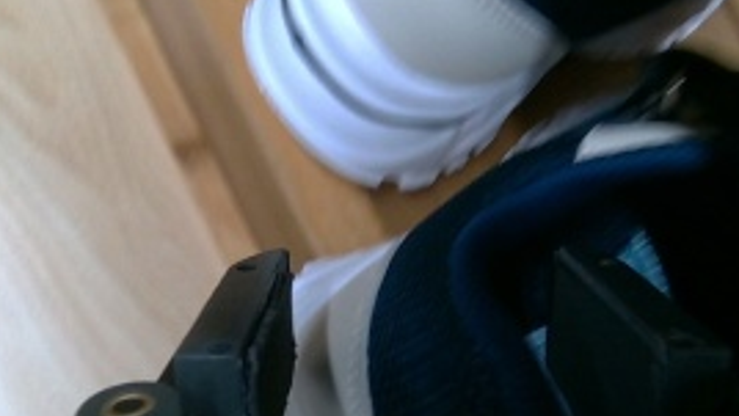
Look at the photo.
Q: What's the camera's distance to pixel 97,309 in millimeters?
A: 325 millimetres
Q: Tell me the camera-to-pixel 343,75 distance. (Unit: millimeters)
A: 150 millimetres
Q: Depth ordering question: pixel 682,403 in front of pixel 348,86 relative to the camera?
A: yes
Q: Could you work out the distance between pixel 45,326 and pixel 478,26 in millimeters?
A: 286 millimetres
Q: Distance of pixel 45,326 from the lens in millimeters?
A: 316 millimetres
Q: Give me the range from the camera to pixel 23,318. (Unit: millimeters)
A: 314 millimetres
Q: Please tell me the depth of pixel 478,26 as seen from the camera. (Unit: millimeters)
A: 137 millimetres
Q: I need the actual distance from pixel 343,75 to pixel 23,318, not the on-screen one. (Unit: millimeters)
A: 259 millimetres
